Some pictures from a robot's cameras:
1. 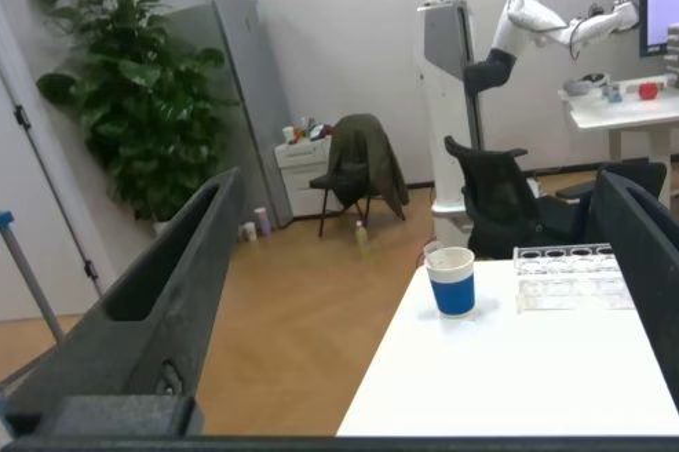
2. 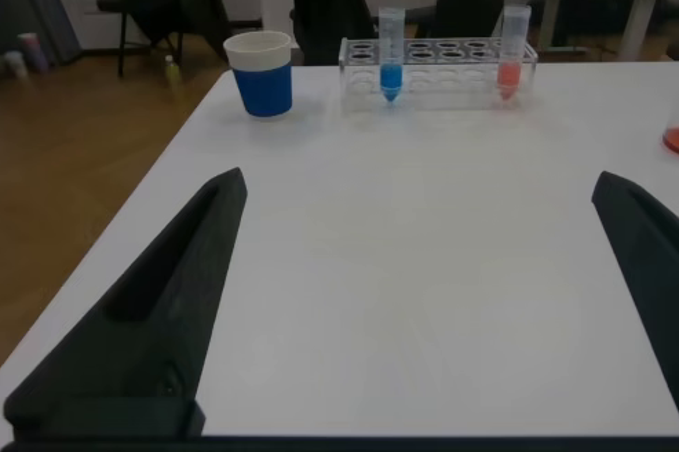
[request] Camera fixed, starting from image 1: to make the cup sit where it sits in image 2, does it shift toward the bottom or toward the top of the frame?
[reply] toward the top
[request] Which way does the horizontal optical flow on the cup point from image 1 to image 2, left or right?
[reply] left
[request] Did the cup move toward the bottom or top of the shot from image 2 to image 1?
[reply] bottom
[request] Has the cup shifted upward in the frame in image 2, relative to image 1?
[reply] yes
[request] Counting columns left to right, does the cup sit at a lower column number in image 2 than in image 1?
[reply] yes
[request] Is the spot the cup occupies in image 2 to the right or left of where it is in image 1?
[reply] left
